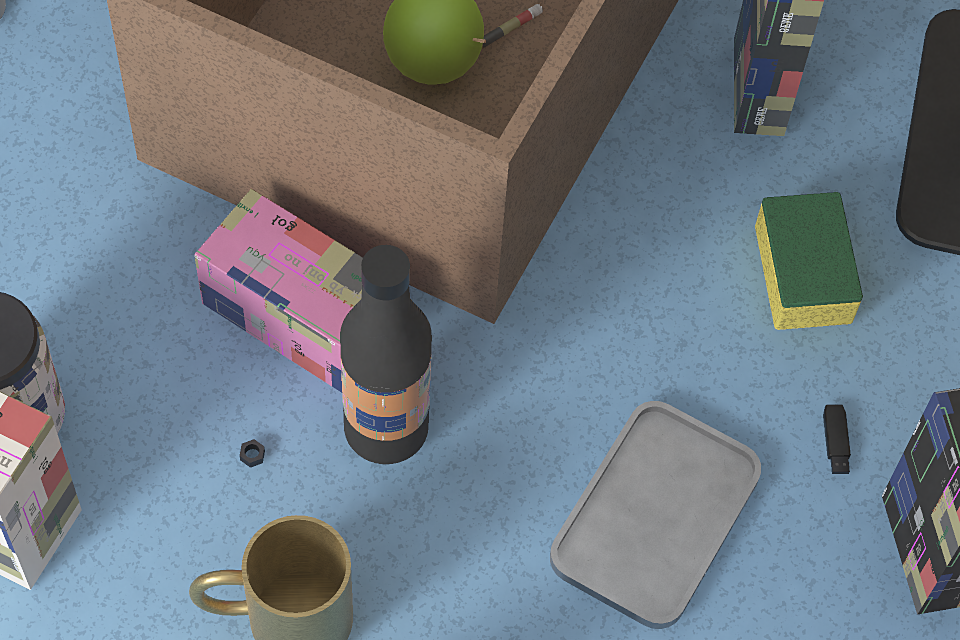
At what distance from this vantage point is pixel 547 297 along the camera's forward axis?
1595 mm

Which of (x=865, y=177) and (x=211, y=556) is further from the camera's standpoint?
(x=865, y=177)

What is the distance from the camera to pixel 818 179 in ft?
5.417

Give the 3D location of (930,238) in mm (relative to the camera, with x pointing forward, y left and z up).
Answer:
(1619, -335, 61)

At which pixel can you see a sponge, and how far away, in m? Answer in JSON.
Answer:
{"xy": [808, 260], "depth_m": 1.571}

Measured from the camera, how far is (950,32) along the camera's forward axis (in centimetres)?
170.7

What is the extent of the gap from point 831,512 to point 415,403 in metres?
0.306

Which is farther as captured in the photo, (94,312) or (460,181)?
(94,312)

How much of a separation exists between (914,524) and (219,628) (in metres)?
0.473

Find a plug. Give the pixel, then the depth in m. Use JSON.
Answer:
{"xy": [837, 438], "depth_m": 1.541}

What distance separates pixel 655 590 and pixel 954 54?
1.674 ft

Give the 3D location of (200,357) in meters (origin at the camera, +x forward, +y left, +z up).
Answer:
(1.562, 0.200, -0.027)

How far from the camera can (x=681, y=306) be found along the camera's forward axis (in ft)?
5.234

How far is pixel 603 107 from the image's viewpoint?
1.618 meters

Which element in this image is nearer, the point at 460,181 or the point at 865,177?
the point at 460,181

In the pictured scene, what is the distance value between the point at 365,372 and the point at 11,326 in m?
0.237

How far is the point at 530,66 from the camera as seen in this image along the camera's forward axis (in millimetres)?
1686

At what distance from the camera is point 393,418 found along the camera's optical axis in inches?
57.57

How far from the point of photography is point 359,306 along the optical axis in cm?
138.8
